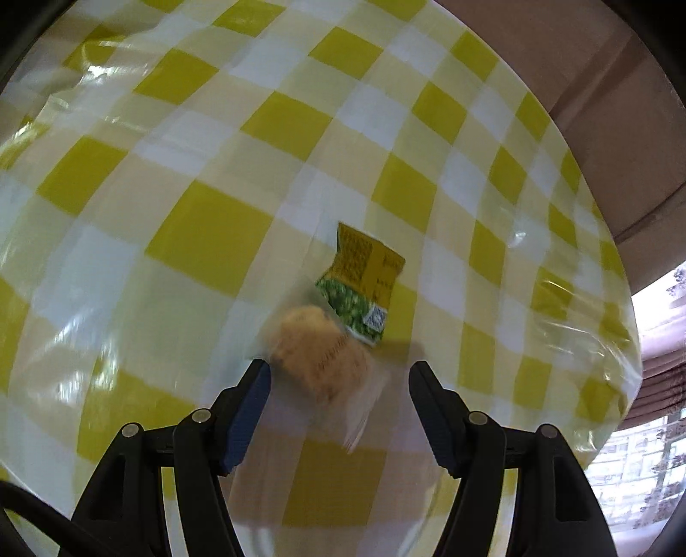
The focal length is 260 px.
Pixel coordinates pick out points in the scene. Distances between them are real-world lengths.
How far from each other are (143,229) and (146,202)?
0.018m

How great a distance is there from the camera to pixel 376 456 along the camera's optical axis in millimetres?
134

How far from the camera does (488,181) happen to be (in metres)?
0.239

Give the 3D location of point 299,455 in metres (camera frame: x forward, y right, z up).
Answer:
(0.116, -0.020, -0.082)

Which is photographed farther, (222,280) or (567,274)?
(567,274)

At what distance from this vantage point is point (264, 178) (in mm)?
153

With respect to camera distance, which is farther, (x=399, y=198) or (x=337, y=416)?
(x=399, y=198)

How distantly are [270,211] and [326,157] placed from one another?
6.6 centimetres

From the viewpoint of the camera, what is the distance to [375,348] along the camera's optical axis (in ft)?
0.509

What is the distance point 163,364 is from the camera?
0.100 m

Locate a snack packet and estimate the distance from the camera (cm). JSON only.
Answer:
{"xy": [343, 317], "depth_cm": 14.3}

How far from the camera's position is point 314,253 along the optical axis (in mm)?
156

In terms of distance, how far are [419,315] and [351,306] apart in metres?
0.063

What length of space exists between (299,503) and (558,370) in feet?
1.000

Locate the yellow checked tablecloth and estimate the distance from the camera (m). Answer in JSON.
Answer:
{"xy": [206, 240], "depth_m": 0.126}

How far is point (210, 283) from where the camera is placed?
4.80 inches

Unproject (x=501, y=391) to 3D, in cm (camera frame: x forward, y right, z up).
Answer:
(21.1, 15.8, -9.5)

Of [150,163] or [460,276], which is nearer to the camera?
[150,163]

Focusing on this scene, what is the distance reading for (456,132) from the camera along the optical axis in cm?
21.6
